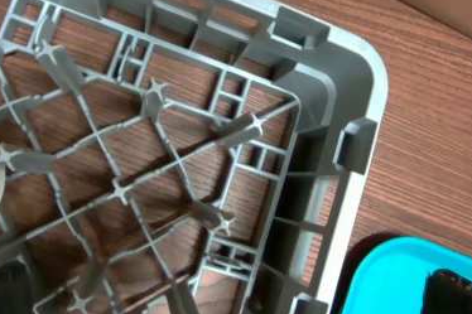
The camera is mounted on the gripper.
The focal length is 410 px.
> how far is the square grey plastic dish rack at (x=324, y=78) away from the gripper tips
The fingertips are 7 in from the square grey plastic dish rack at (x=324, y=78).
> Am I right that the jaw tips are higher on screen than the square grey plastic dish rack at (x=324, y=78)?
No.
